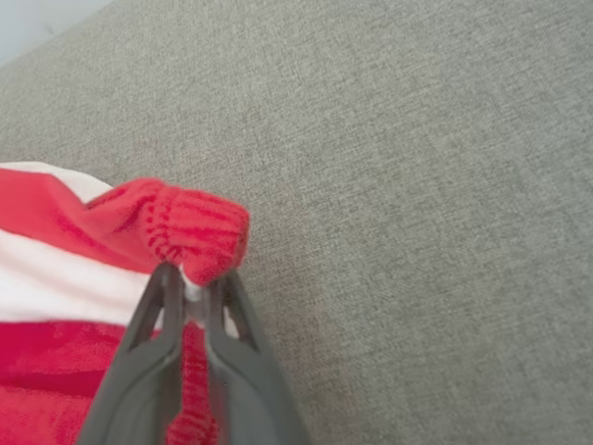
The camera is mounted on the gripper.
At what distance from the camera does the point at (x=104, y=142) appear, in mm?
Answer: around 208mm
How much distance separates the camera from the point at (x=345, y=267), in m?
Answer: around 0.144m
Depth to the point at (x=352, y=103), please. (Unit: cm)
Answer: around 17.2cm
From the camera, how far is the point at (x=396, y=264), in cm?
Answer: around 14.0cm
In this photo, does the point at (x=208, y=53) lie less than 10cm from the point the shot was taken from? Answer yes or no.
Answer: no
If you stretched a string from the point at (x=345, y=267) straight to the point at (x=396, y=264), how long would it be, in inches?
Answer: around 0.5in
